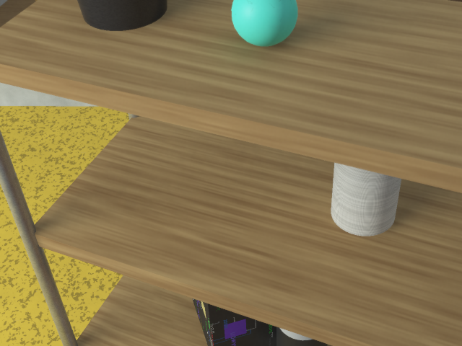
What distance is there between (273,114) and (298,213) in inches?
7.30

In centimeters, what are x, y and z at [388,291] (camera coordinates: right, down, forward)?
(11.0, 8.3, 45.5)

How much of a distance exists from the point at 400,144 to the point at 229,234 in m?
0.210

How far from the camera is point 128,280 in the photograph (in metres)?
0.683

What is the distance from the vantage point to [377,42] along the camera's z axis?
0.396 meters

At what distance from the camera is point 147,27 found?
1.389ft

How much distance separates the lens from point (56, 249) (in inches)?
20.30

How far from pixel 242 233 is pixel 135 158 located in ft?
0.440

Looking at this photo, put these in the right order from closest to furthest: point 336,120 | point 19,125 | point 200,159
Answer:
point 336,120 < point 200,159 < point 19,125

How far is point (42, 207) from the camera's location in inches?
40.53

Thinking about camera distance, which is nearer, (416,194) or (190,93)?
(190,93)

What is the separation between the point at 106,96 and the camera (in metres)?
0.377

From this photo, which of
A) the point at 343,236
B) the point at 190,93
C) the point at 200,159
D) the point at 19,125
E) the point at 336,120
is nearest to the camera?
the point at 336,120

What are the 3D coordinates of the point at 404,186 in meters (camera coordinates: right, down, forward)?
(0.143, 0.011, 0.534)

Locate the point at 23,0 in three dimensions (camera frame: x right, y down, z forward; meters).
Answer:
(-1.164, -0.969, 3.637)

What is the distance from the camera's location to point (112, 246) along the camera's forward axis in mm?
500

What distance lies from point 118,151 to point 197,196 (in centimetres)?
9.7

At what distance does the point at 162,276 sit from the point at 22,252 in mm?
551

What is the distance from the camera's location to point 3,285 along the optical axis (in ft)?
3.003

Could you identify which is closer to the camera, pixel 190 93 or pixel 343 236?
pixel 190 93

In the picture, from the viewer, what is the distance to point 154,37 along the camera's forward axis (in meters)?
0.413

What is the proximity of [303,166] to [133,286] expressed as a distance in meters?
0.237
